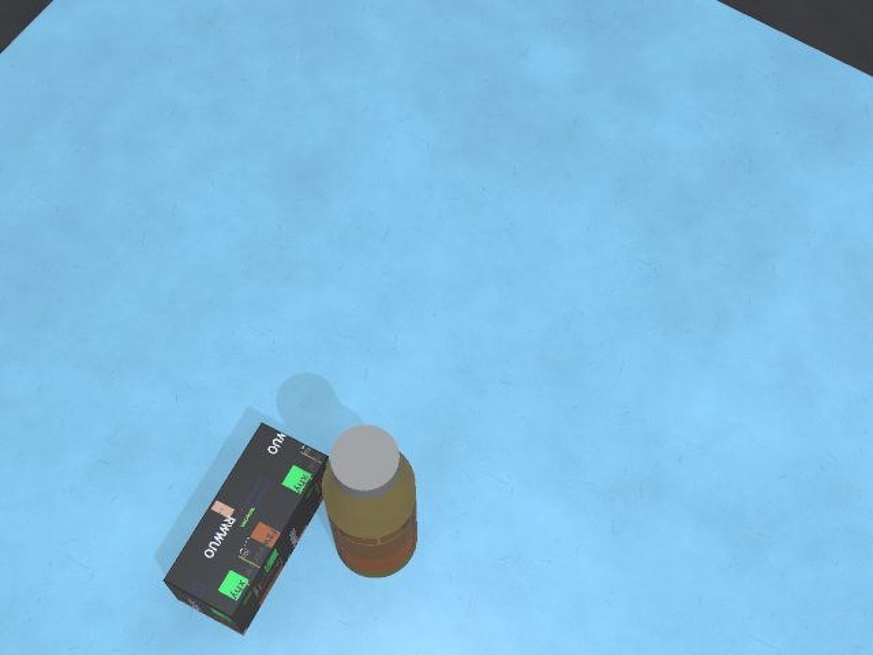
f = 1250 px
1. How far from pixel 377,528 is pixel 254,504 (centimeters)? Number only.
8.3
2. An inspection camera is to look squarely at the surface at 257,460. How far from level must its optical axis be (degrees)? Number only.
90
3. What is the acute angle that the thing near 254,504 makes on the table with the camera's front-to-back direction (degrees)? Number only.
27
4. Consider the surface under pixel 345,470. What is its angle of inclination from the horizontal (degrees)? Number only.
0
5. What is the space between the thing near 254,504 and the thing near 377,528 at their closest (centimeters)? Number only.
1.3
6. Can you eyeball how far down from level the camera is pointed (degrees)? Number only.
65
